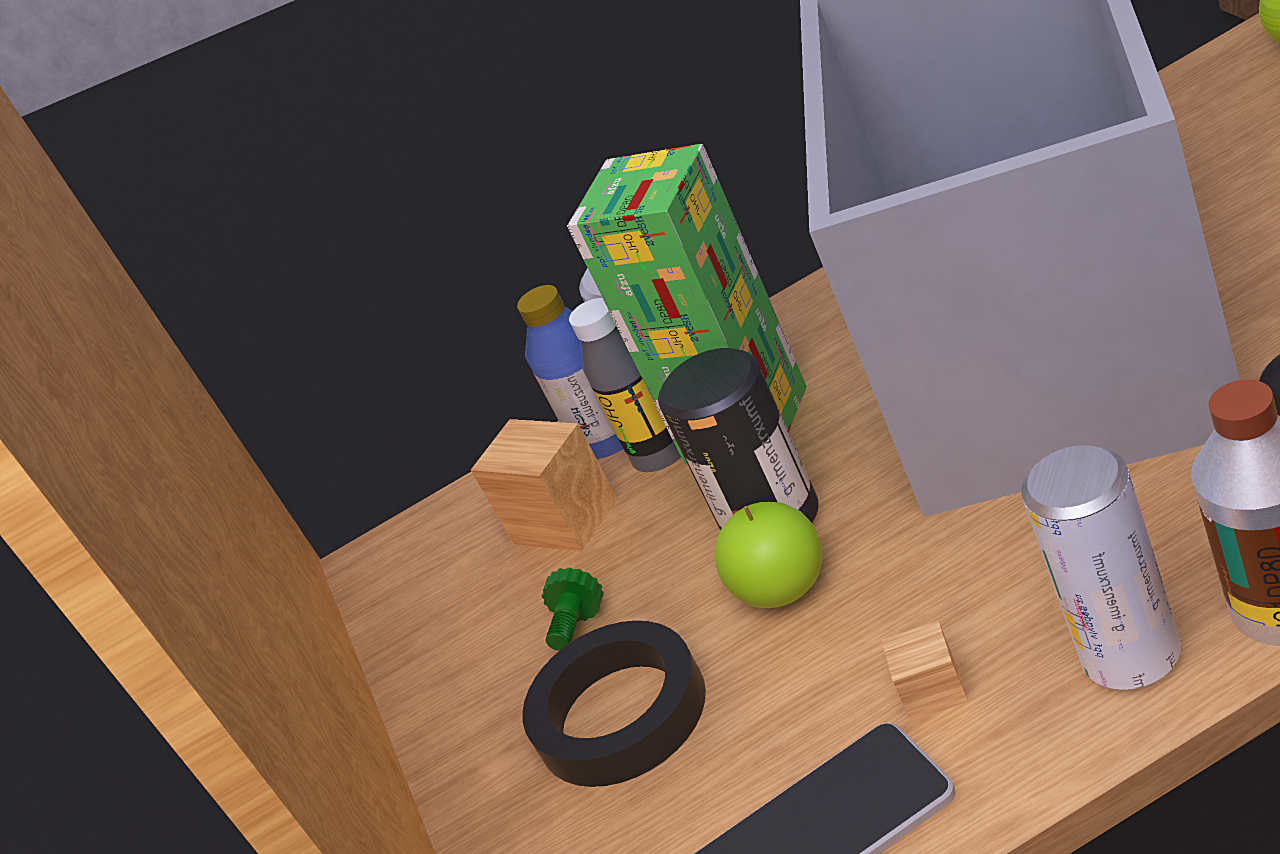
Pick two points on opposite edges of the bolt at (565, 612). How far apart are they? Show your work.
True size ≈ 5.3 cm
Opposite edges: (554, 649), (580, 570)
Size in the image = √((580 − 554)² + (649 − 570)²) = 83 px
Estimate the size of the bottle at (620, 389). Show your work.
True size ≈ 13.2 cm
Opposite edges: (578, 306), (660, 469)
Size in the image = √((660 − 578)² + (469 − 306)²) = 182 px
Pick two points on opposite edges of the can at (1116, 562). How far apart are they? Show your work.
True size ≈ 5.2 cm
Opposite edges: (1053, 584), (1152, 551)
Size in the image = √((1152 − 1053)² + (584 − 551)²) = 104 px
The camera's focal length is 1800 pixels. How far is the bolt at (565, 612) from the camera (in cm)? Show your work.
Distance = focal length × true size / size in the image = 1800 × 5.3 / 83 = 114.9 cm
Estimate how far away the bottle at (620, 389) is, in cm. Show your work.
Distance = focal length × true size / size in the image = 1800 × 13.2 / 182 = 130.5 cm
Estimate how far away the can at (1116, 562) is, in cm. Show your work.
Distance = focal length × true size / size in the image = 1800 × 5.2 / 104 = 90.0 cm
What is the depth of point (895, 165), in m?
1.286
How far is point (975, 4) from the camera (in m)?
1.208
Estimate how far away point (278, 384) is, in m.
2.865
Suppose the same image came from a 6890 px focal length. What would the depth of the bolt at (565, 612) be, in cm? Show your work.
Distance = focal length × true size / size in the image = 6890 × 5.3 / 83 = 440.0 cm
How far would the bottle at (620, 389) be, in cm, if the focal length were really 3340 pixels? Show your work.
Distance = focal length × true size / size in the image = 3340 × 13.2 / 182 = 242.2 cm
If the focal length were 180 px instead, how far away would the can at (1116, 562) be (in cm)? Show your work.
Distance = focal length × true size / size in the image = 180 × 5.2 / 104 = 9.0 cm
